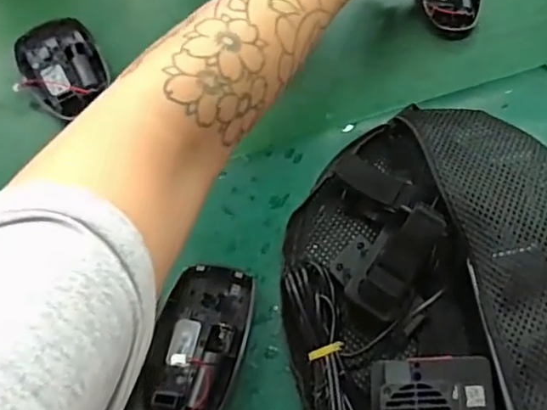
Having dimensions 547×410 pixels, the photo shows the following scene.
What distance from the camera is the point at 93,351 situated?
20.9 centimetres

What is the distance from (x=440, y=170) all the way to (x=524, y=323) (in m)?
0.11

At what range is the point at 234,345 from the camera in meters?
0.40

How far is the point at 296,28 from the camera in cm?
31.1

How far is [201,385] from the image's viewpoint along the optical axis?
0.39 m

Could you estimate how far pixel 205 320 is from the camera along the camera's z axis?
1.366ft

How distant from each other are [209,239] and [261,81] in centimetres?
16.6

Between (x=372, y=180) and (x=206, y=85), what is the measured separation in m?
0.17

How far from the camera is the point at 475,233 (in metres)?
0.35

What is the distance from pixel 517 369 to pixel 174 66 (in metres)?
0.25

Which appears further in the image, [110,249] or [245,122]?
[245,122]

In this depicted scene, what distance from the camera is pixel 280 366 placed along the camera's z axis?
0.40 m

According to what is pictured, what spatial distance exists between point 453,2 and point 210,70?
0.32 m

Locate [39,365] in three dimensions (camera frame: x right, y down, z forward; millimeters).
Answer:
(-66, 45, 196)

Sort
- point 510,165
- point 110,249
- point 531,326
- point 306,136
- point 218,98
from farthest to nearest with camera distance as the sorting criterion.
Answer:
point 306,136
point 510,165
point 531,326
point 218,98
point 110,249

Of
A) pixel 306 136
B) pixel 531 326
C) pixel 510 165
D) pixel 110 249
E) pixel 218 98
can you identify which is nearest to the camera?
pixel 110 249

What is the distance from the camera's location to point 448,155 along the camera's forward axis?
37.8 centimetres

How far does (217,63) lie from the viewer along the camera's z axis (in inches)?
10.76

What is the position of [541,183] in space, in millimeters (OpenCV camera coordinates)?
(177, -13, 357)

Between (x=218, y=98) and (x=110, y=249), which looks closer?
(x=110, y=249)

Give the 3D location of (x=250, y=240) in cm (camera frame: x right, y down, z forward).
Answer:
(-1.3, 2.4, 43.7)

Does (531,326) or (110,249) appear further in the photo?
(531,326)

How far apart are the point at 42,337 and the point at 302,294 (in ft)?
0.69
